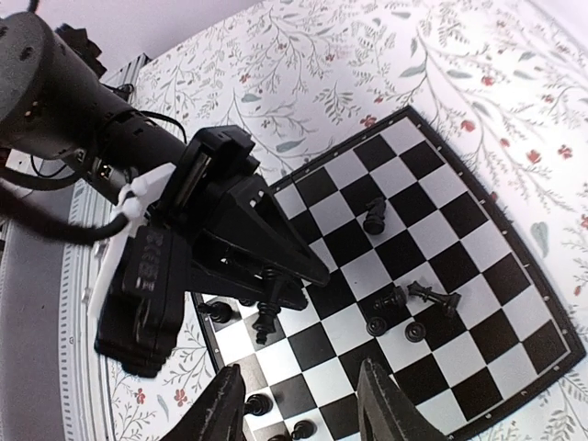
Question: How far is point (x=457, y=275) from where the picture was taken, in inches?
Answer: 8.4 inches

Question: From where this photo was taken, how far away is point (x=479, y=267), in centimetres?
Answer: 21.0 centimetres

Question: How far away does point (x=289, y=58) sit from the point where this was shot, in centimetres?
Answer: 40.2 centimetres

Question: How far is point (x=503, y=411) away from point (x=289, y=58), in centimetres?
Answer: 46.5 centimetres

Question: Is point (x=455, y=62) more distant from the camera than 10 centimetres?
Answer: Yes

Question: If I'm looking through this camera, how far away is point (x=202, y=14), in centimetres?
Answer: 55.7 centimetres

